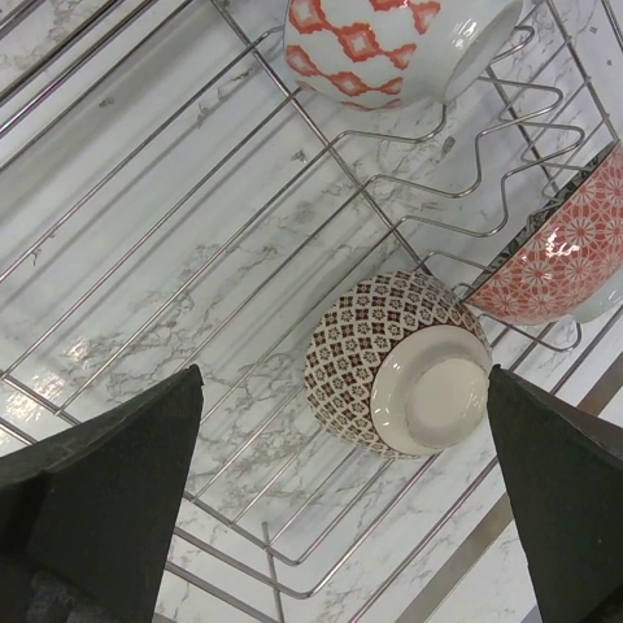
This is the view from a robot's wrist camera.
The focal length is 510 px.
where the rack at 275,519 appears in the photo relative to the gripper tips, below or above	Below
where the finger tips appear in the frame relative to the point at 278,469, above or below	Above
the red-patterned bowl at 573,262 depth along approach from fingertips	8.6 centimeters
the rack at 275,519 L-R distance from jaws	Left: 4.8 centimeters
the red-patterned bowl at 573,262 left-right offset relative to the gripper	Right: 10.5 centimeters
